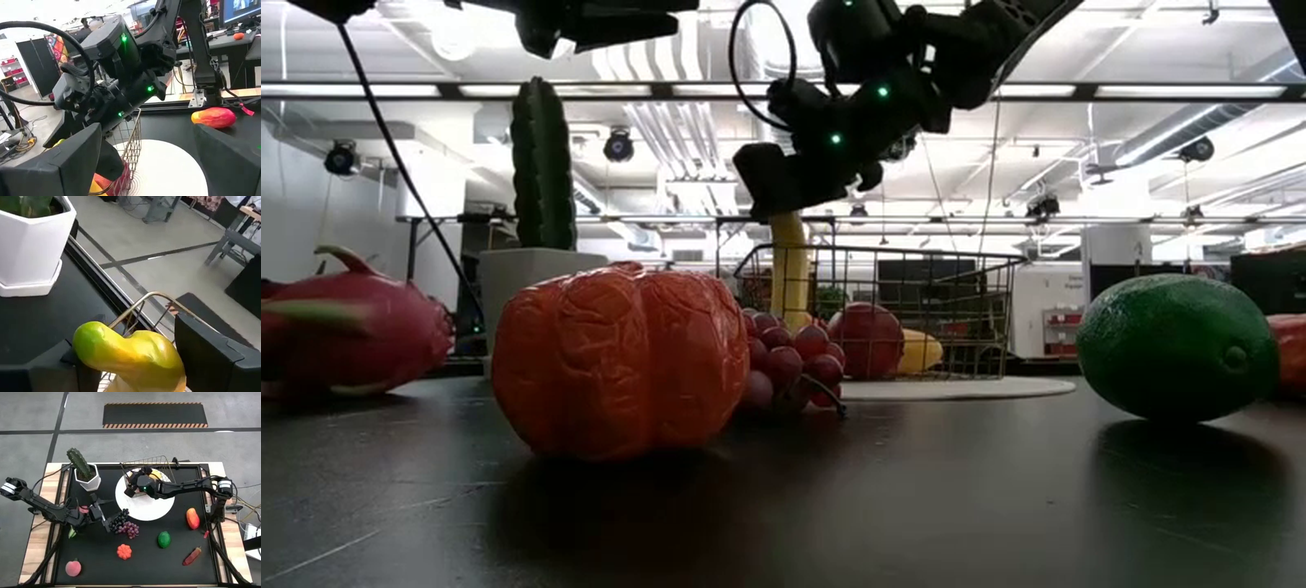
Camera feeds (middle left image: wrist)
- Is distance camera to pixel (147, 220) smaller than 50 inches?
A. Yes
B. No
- B.
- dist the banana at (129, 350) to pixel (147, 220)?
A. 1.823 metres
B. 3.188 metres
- B.
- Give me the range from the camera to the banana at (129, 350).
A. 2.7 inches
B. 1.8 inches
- A.
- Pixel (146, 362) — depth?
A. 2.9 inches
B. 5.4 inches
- A.
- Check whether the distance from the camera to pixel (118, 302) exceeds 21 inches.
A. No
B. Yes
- A.
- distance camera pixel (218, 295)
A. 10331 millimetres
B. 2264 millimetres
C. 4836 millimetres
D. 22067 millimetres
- B.
